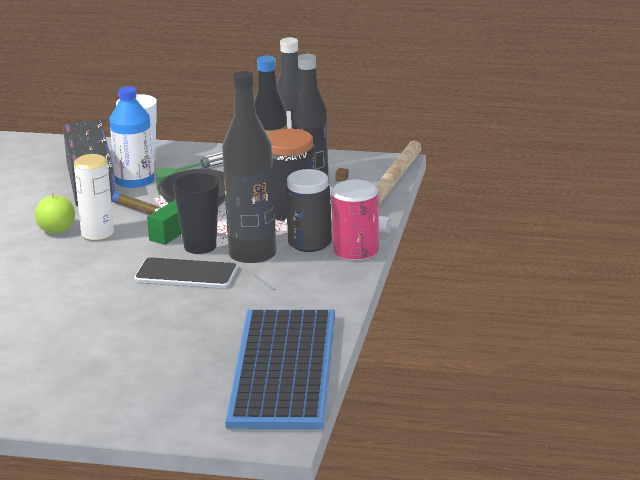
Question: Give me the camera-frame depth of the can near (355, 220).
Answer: 267 centimetres

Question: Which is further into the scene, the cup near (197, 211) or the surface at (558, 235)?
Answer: the surface at (558, 235)

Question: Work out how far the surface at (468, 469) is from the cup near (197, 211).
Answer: 119 centimetres

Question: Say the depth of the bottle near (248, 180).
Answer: 264 centimetres

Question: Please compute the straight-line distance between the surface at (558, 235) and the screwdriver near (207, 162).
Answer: 178 centimetres

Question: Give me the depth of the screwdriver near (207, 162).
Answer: 302 centimetres

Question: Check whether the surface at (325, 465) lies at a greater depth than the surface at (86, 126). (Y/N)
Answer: Y

